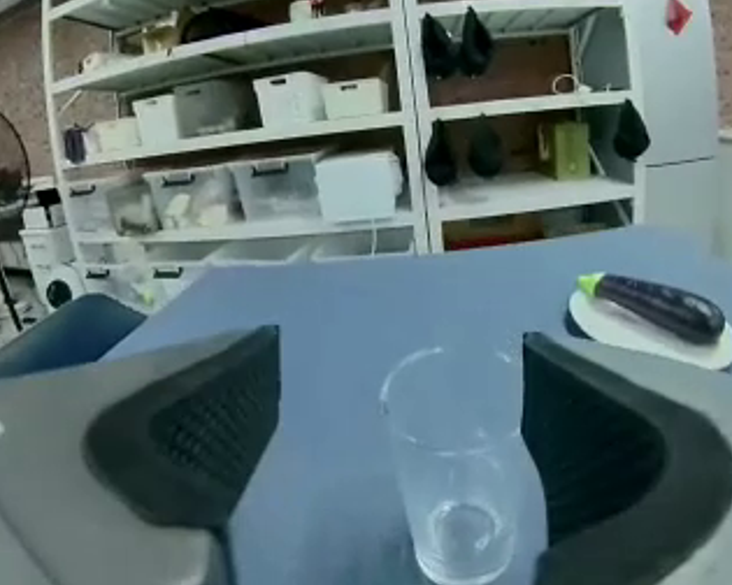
<question>What's the 3D distance the plate at (x=649, y=340) to point (x=203, y=26)?</question>
<answer>1.736 metres</answer>
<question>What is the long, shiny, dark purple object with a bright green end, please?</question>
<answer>It is an eggplant.</answer>
<question>Which is closer to the camera if you compare the plate at (x=649, y=340) and point (x=203, y=26)?</question>
<answer>the plate at (x=649, y=340)</answer>
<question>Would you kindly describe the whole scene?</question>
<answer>A gripper with two dark fingertips is positioned over a blue-grey table that holds a few items. Behind the table, tall white shelving units hold storage containers and other objects against a brick wall.</answer>
<question>Do you think point (x=91, y=312) or point (x=372, y=347) is closer to the camera?</question>
<answer>point (x=372, y=347)</answer>
<question>How far into the scene is point (x=693, y=240), counting from the camera?</question>
<answer>0.418 metres</answer>
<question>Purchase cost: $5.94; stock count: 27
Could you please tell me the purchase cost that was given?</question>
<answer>The purchase cost given is $5.94.</answer>
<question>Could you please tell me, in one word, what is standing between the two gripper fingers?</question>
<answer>Glass</answer>
